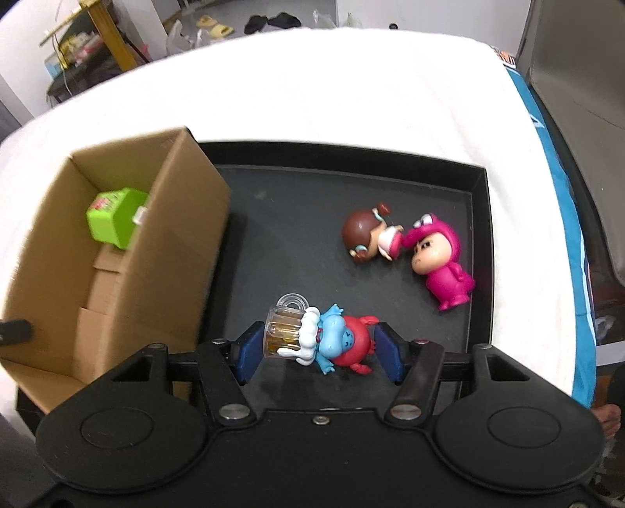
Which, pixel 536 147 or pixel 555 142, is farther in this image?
pixel 555 142

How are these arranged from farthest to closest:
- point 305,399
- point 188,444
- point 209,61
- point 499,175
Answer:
point 209,61, point 499,175, point 305,399, point 188,444

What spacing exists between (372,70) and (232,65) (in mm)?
225

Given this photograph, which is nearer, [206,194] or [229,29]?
[206,194]

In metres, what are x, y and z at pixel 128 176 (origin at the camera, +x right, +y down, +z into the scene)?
(-0.170, -0.072, 0.208)

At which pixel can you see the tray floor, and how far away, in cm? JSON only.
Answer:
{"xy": [288, 235], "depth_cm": 22.9}

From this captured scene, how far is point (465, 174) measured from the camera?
209mm

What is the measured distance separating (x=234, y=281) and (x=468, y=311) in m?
0.176

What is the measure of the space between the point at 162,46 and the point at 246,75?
5.267 feet

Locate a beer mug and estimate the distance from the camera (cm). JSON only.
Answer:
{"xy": [285, 333], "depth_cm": 12.7}

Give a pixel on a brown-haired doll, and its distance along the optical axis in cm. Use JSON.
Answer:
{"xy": [369, 237], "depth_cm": 19.4}

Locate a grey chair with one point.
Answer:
[578,70]

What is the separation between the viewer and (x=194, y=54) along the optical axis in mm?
421

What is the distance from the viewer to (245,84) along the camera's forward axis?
341 mm

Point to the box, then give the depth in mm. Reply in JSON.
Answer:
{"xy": [128, 254], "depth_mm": 126}

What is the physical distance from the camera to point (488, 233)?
18.1 centimetres

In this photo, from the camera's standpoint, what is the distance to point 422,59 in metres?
0.314

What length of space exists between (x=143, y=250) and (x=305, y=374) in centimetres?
12.8

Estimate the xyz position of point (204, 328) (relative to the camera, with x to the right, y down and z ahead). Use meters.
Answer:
(-0.090, 0.053, 0.205)

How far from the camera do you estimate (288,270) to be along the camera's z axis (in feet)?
0.711

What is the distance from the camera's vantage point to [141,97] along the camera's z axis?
0.387 meters

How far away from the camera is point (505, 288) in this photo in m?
0.181
